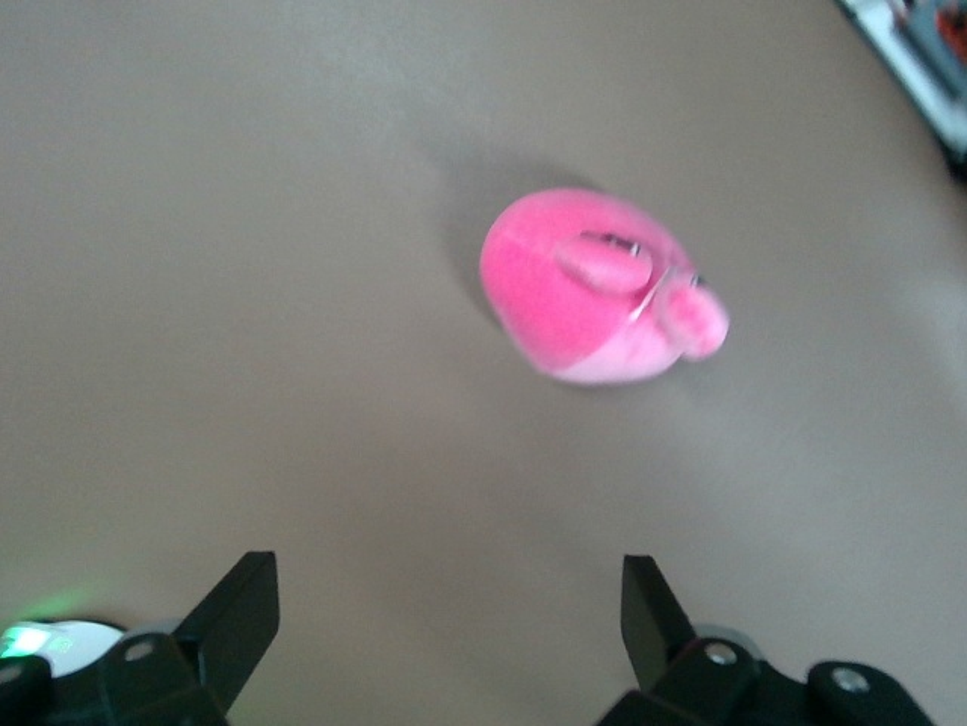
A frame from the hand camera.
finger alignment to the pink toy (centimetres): right by 8.2, up by 8.6
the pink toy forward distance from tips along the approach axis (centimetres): 21.5
